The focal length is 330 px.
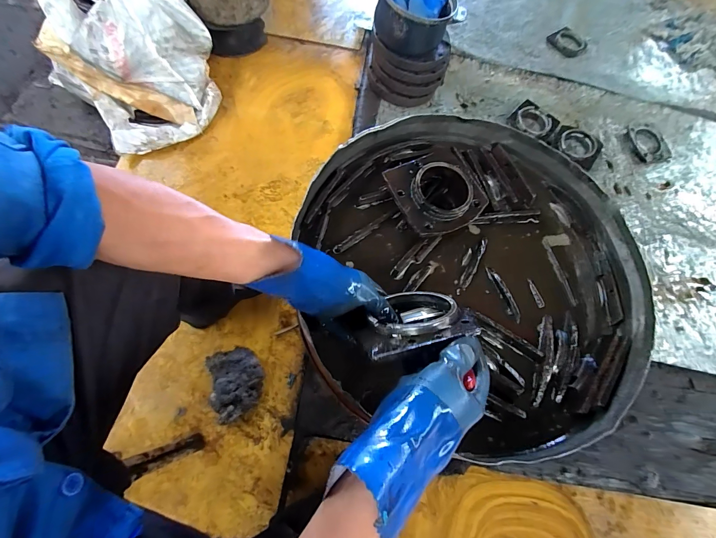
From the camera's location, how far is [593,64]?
1.392 meters

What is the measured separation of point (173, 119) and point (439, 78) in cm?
89.0

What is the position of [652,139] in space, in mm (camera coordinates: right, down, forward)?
(1068, -468, 1195)

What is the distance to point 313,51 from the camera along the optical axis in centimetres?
128.4

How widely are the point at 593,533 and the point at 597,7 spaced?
205.1 cm

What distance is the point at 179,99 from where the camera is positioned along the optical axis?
103.4 centimetres

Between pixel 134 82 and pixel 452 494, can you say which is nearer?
pixel 452 494

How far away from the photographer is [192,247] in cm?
35.5

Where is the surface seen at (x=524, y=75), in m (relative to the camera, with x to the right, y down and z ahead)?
(0.625, -0.725, 1.232)

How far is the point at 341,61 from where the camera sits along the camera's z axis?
128.7 cm

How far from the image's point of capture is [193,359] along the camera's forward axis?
81.8cm

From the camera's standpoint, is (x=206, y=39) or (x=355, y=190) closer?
(x=355, y=190)

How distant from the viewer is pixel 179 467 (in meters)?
0.739

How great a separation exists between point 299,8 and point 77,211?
1.509 meters

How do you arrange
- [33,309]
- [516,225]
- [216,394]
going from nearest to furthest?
[33,309]
[516,225]
[216,394]

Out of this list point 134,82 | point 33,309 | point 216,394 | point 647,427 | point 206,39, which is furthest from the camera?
point 206,39

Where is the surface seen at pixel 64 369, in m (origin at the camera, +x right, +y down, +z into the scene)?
(-0.320, 0.110, 0.360)

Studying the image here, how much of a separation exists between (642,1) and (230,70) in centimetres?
189.5

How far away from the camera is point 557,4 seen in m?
1.524

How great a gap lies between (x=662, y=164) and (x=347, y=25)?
129.1 cm

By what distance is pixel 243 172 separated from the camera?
1061mm

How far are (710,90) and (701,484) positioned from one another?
149.8cm

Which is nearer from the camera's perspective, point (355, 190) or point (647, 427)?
point (355, 190)
